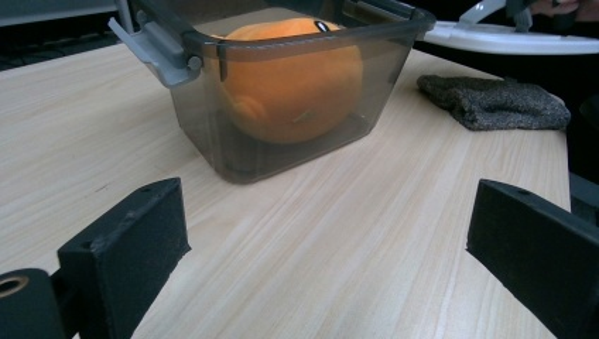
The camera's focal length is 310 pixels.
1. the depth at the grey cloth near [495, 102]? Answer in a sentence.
Seen from the camera, the grey cloth near [495, 102] lies at a depth of 399 mm.
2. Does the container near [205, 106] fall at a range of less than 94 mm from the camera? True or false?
False.
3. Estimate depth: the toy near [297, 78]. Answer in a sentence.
The scene depth at the toy near [297, 78] is 222 mm.
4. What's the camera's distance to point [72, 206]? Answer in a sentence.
In camera coordinates, point [72, 206] has a depth of 230 mm.
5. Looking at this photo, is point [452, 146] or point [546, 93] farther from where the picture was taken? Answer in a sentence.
Between point [546, 93] and point [452, 146], the one that lies farther from the camera is point [546, 93].
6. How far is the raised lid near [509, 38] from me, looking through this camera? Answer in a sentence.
The depth of the raised lid near [509, 38] is 313 mm.
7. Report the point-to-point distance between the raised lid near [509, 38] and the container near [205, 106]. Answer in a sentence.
The raised lid near [509, 38] and the container near [205, 106] are 312 mm apart.
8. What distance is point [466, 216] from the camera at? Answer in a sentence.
Seen from the camera, point [466, 216] lies at a depth of 271 mm.
